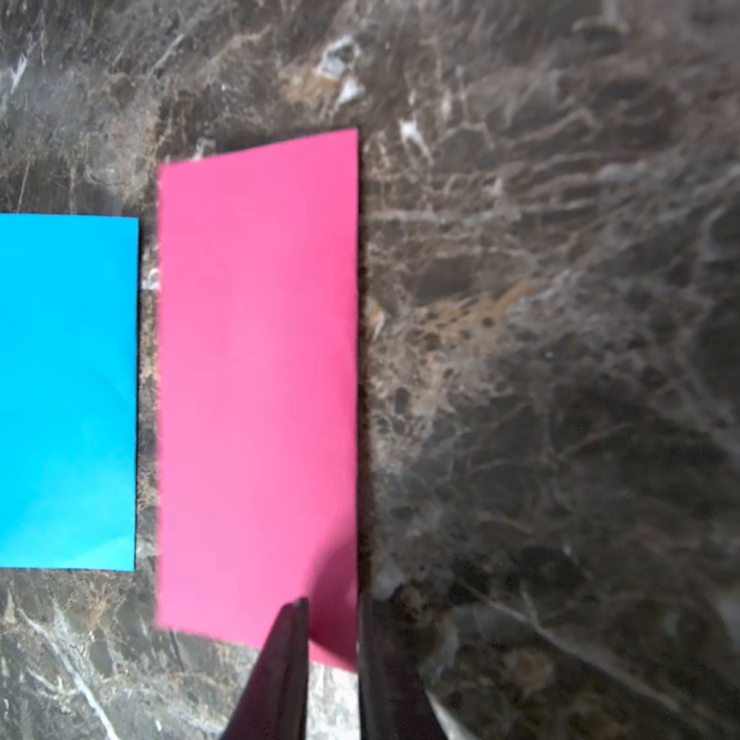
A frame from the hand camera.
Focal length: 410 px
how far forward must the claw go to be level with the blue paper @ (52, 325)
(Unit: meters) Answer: about 0.08 meters
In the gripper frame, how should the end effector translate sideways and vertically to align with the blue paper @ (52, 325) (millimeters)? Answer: left by 102 millimeters and up by 37 millimeters
